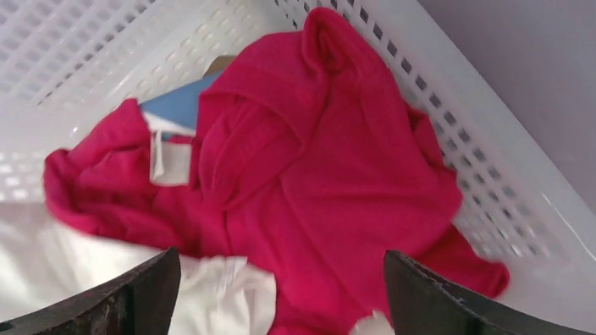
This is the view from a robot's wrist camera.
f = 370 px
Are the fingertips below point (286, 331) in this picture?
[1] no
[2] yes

1

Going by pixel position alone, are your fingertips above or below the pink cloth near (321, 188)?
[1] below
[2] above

1

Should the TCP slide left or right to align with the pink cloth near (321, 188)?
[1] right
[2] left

1

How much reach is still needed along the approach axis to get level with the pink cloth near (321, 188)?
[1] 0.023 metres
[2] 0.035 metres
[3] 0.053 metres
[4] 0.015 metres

3

